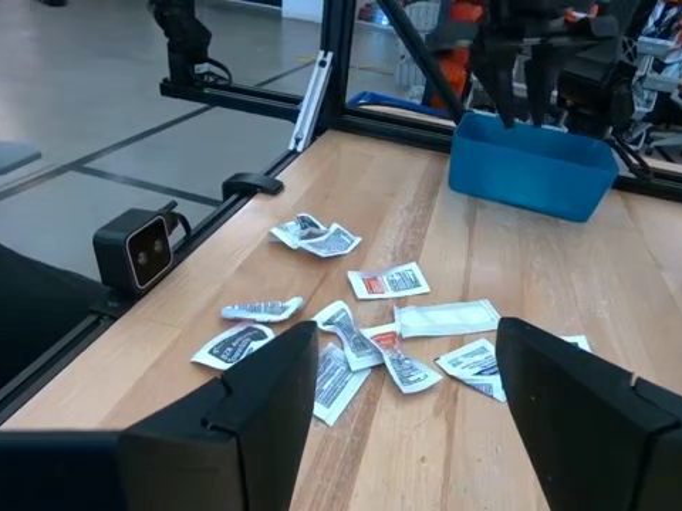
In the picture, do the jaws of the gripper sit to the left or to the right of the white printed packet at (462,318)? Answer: left
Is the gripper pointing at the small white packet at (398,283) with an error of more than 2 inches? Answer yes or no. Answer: Yes
